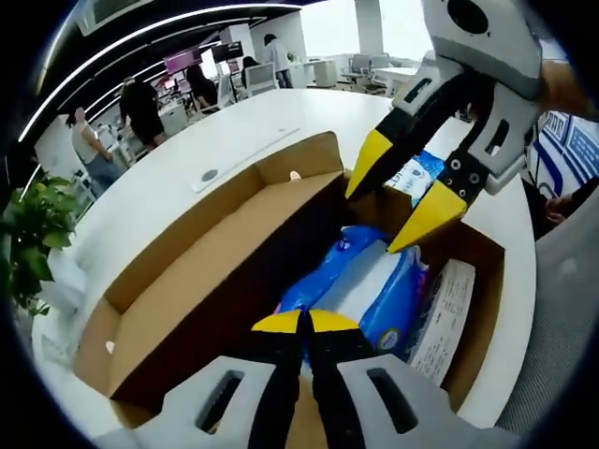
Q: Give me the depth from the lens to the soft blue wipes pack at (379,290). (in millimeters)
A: From the viewpoint of this photo, the soft blue wipes pack at (379,290) is 121 millimeters away.
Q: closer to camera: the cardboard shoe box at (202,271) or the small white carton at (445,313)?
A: Between the cardboard shoe box at (202,271) and the small white carton at (445,313), the lens is nearest to the small white carton.
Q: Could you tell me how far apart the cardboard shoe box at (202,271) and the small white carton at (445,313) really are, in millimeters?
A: The cardboard shoe box at (202,271) and the small white carton at (445,313) are 178 millimeters apart.
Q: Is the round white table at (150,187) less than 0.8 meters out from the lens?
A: yes
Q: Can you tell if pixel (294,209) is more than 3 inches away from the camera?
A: yes
